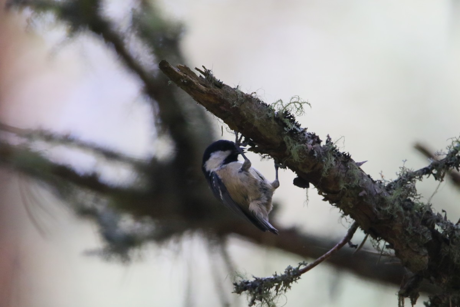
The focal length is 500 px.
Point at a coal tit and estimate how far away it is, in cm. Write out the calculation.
Location: (239, 184)
Edge pixels: (209, 146), (277, 233)
Size in pixels = √((277 − 209)² + (233 − 146)²) = 110 px
Actual size ≈ 9.9 cm
Depth = focal length × actual size ÷ size in pixels = 500 × 9.9 ÷ 110 = 45.0 cm
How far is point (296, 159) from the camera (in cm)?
30.9
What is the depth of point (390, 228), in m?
0.326
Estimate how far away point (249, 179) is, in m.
0.453
